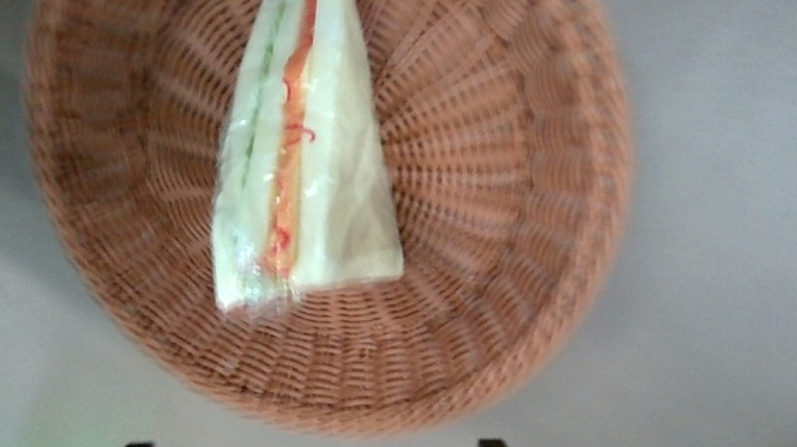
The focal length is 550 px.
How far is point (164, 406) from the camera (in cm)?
41.3
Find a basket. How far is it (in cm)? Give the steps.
Position in the image: (500, 89)
Edge pixels: (40, 178), (629, 178)
Span in pixels = 629 - 40 = 589 px
Physical span: about 29.1 cm
Distance = focal length * physical span / span in pixels = 550 * 29.1 / 589 = 27.2 cm
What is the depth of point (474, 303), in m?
0.302
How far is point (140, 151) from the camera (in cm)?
31.4
